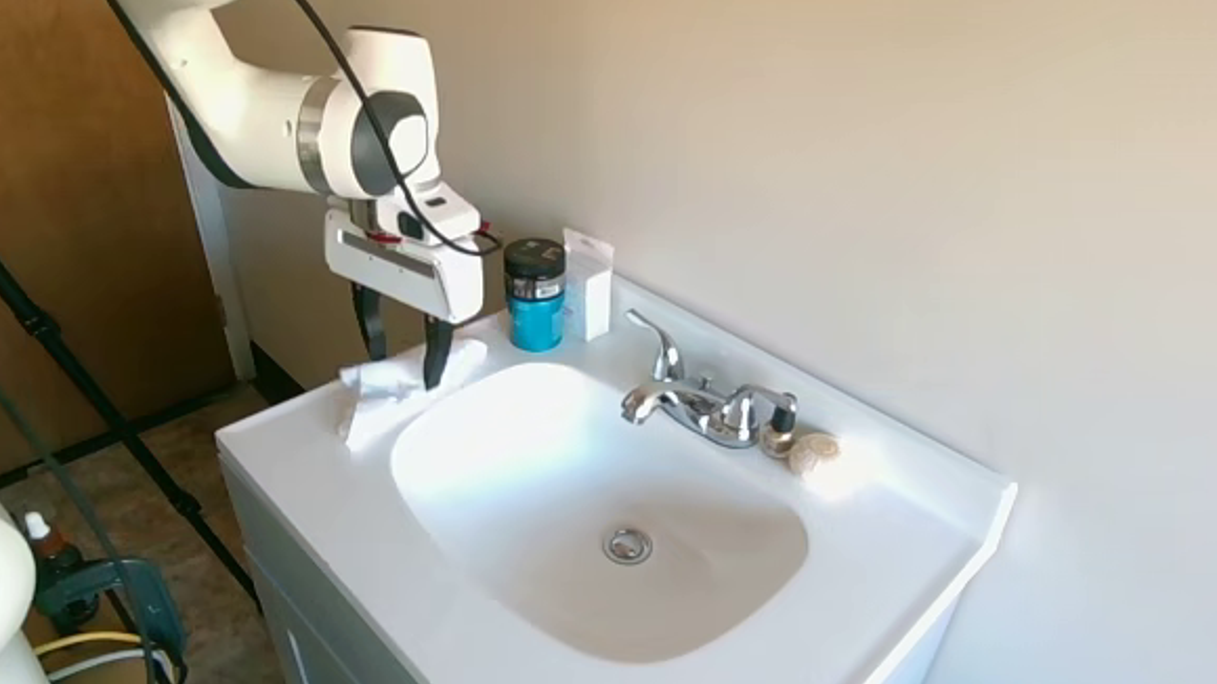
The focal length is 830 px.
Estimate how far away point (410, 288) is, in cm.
80.6
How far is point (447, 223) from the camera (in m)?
0.750
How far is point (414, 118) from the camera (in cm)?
68.4
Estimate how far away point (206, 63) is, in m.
0.612
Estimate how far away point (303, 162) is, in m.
0.652
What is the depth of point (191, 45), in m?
0.588
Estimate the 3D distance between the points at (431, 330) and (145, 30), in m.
0.357
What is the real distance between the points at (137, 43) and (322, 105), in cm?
12.7
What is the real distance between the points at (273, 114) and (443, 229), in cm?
16.8
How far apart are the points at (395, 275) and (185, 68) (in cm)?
27.1
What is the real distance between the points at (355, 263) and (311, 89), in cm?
22.8
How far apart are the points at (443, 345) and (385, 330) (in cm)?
9.8
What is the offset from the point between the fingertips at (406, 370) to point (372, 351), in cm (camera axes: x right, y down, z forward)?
-3.8, -2.0, 0.7
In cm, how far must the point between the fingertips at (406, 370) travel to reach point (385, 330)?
5.1
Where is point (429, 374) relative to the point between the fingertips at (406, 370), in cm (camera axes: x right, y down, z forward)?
3.3, 0.4, -4.1
